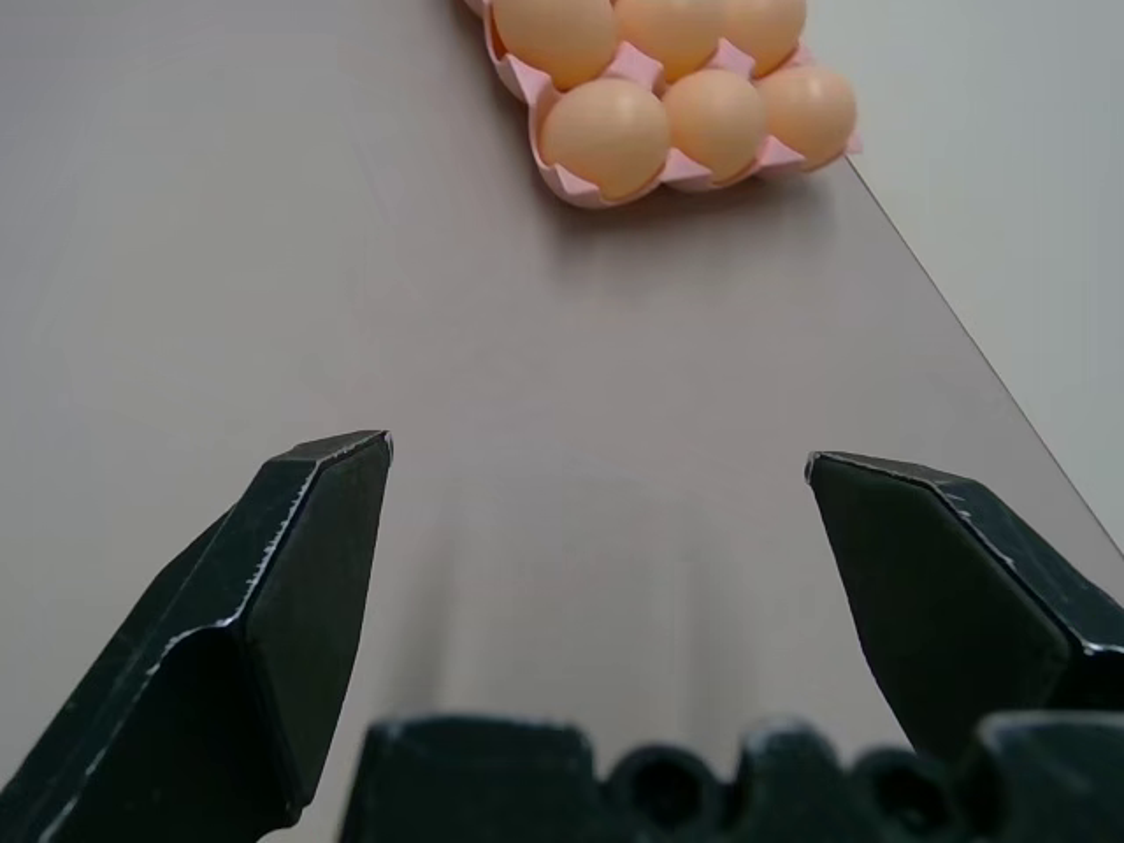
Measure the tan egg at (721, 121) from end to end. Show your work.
True size: about 3.9 cm
Edges: (676, 83), (756, 152)
Size in pixels = sqrt((756 - 676)^2 + (152 - 83)^2) = 106 px
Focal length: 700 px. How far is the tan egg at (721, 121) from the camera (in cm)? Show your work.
Distance = focal length * true size / size in pixels = 700 * 3.9 / 106 = 25.8 cm
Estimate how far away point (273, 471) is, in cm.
7.4
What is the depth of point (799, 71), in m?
0.269
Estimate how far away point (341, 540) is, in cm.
8.0
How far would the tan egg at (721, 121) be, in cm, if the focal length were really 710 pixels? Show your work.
Distance = focal length * true size / size in pixels = 710 * 3.9 / 106 = 26.1 cm
